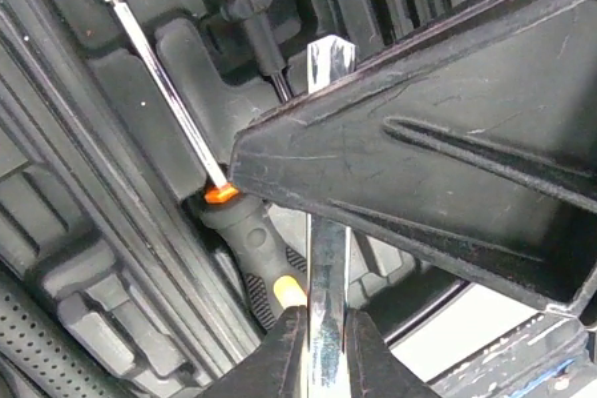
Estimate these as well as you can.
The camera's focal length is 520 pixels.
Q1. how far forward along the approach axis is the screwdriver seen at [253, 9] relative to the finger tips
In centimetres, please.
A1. 8.1 centimetres

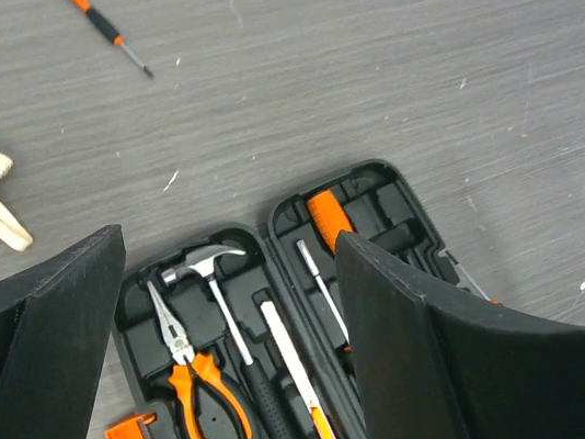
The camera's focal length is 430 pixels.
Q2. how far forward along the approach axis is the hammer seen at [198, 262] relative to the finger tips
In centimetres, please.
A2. 10.3 centimetres

